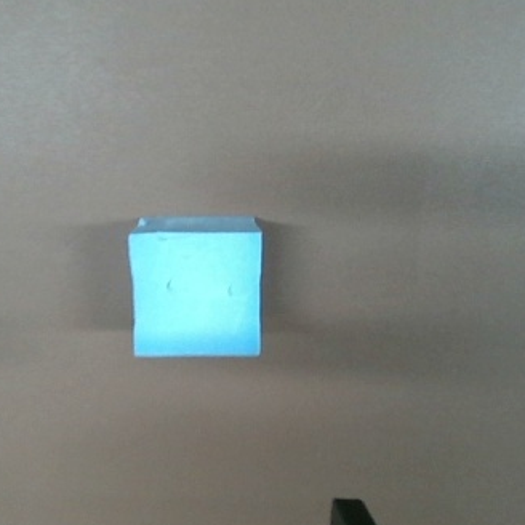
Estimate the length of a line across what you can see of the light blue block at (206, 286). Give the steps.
Physical size ~ 5.9 cm
Opposite edges: (133, 286), (260, 286)
Size in pixels = 260 - 133 = 127 px
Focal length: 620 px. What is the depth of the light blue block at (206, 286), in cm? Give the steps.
Depth = focal length * physical size / size in pixels = 620 * 5.9 / 127 = 28.8 cm
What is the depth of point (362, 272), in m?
0.343
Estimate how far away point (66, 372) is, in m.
0.364
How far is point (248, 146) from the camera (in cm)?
32.7
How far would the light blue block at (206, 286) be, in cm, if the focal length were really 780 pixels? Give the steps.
Depth = focal length * physical size / size in pixels = 780 * 5.9 / 127 = 36.2 cm
